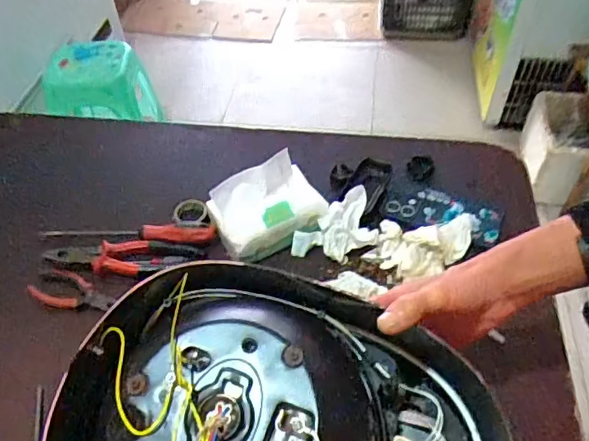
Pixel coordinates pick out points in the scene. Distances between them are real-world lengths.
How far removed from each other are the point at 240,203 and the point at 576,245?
15.55 inches

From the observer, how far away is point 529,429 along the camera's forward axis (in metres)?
0.567

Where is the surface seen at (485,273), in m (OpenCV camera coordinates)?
(0.161, 0.045, 0.443)

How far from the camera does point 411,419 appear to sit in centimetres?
47.7

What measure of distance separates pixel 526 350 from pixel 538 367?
21 mm

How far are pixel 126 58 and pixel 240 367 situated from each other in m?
1.591

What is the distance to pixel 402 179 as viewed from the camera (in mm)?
773

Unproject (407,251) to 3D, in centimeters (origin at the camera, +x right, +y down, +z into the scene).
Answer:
(14.6, 4.0, 67.9)

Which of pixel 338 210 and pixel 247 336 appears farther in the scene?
pixel 338 210

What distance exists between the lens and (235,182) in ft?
2.210

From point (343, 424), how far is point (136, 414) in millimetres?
180

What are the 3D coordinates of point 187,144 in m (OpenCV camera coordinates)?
(-0.189, -0.134, 0.935)

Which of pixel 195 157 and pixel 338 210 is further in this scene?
pixel 195 157

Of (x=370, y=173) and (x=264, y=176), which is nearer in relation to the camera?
(x=264, y=176)

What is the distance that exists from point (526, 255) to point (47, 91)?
164.3cm

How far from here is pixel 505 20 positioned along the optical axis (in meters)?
1.798

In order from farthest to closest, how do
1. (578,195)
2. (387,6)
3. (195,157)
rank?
(387,6) > (578,195) > (195,157)

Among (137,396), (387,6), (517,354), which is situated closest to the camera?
(137,396)

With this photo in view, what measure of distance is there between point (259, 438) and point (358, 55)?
7.232 ft

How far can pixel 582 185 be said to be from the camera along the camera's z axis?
155.5 centimetres

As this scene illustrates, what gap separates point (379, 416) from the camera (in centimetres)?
47.6

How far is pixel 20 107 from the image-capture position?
2128 mm

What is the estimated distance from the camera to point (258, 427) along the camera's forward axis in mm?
375
